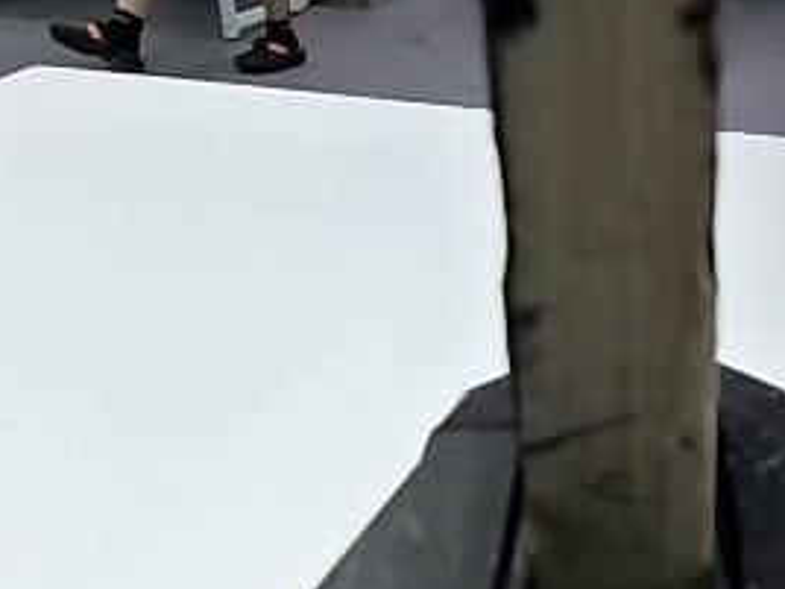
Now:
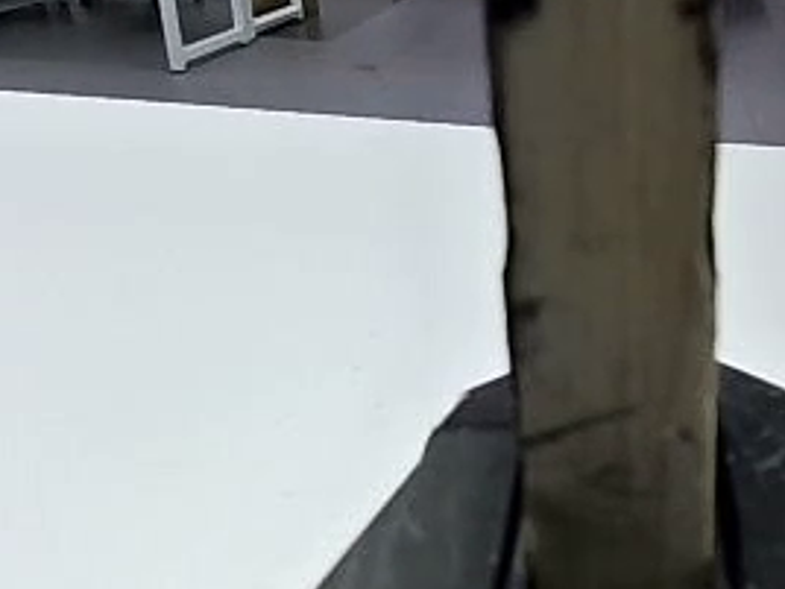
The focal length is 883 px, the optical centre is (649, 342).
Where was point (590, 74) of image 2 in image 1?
on the gripper
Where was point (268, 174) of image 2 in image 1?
[333, 159]
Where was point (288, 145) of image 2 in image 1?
[351, 130]
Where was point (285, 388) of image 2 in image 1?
[355, 372]
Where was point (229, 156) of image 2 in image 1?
[297, 141]
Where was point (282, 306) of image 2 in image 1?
[350, 291]
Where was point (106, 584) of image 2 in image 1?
[201, 551]
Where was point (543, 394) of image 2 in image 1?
on the gripper
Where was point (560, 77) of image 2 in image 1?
on the gripper
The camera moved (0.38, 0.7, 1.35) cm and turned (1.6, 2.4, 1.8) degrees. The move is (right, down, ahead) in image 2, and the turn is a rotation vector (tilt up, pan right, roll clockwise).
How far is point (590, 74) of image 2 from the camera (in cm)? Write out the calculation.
Same point in image 1: it moves with the camera, so can't triangulate
Estimated depth ≈ 4.7 cm
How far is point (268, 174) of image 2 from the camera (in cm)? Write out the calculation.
Same point in image 1: (333, 159)
Lens distortion: small
With the camera's turn undone = (333, 159) rotated by (-1.6, -2.4, -1.8) degrees = (287, 193)
Parallax in x = 287 - 268 = 19 px
Pixels from centre = 287 - 649 = -362 px
Depth = (focal length × move right - pixels from centre × move ahead) / parallax = (883 × 0.38 - (-362) × 1.35) / 19 = (335.54 - (-488.7)) / 19 = 824.24 / 19 = 43.4 cm
